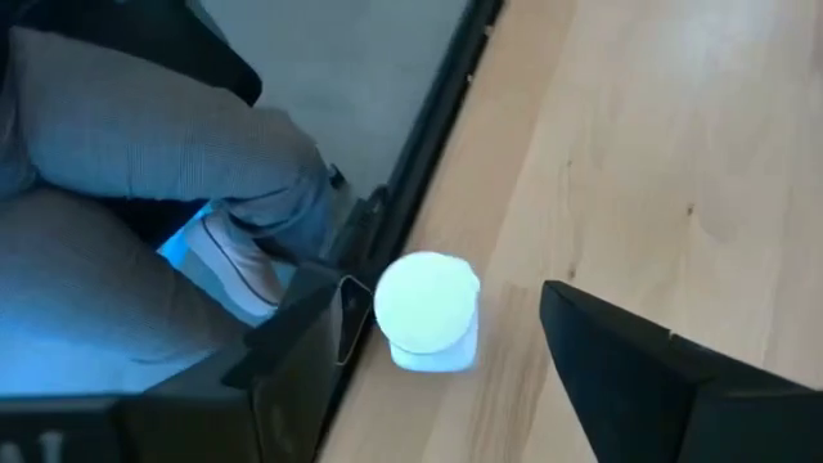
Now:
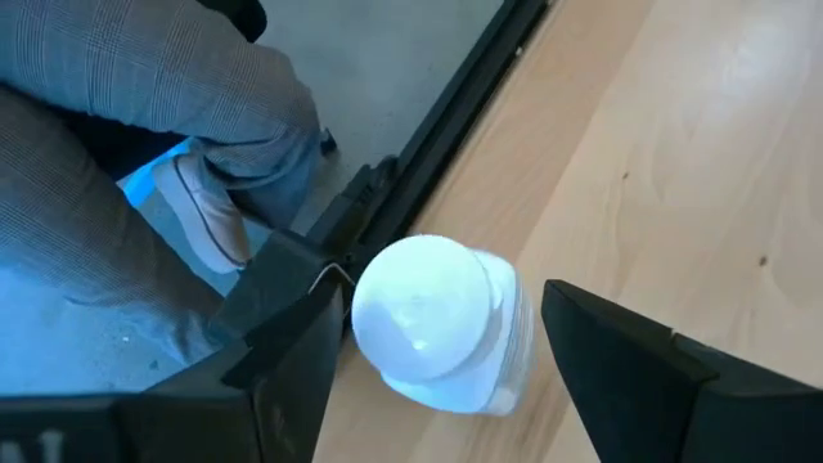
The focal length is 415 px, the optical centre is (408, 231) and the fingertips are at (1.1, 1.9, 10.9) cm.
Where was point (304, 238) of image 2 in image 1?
[323, 261]
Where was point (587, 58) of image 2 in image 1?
[525, 73]
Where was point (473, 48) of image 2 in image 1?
[432, 85]
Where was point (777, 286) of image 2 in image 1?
[704, 230]
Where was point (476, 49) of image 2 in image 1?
[435, 85]
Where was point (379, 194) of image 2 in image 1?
[376, 218]
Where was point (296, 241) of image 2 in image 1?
[317, 263]
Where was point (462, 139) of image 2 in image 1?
[435, 162]
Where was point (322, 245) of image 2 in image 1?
[337, 263]
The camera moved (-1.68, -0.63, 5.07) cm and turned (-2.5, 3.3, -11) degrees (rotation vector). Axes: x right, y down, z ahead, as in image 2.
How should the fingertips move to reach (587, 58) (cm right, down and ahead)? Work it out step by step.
In image 1: (525, 73)
Lens distortion: small
With the camera's turn undone = (525, 73) rotated by (2.5, -3.3, 11) degrees = (531, 78)
Disparity in x = 531 - 587 = -56 px
Pixels from centre = 531 - 408 = 123 px
Depth = (focal length * move right - pixels from centre * move ahead) / disparity = (415 * (-1.68) - 123 * 5.07) / (-56) = (-697.2 - 623.61) / (-56) = -1320.81 / (-56) = 23.6 cm
Right of the camera = (x - centre x) * depth / focal length = (587 - 408) * 23.6 / 415 = 10.2 cm
Down from the camera = (y - centre y) * depth / focal length = (58 - 231) * 23.6 / 415 = -9.8 cm
Offset = (right, down, depth) - fingertips = (10.2, -9.8, 23.6) - (1.1, 1.9, 10.9) = (9.1, -11.7, 12.7) cm
If I closed now, would that point be between the fingertips? no
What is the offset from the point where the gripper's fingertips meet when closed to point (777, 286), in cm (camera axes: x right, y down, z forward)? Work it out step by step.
In image 1: (704, 230)
Lens distortion: small
With the camera's turn undone = (704, 230) rotated by (2.5, -3.3, 11) degrees = (666, 264)
Disparity in x = 666 - 777 = -111 px
Pixels from centre = 666 - 408 = 258 px
Depth = (focal length * move right - pixels from centre * move ahead) / disparity = (415 * (-1.68) - 258 * 5.07) / (-111) = (-697.2 - 1308.06) / (-111) = -2005.26 / (-111) = 18.1 cm
Right of the camera: about 16.3 cm
Down from the camera: about 2.4 cm
Offset = (right, down, depth) - fingertips = (16.3, 2.4, 18.1) - (1.1, 1.9, 10.9) = (15.2, 0.5, 7.2) cm
If I closed now, would that point be between the fingertips? no
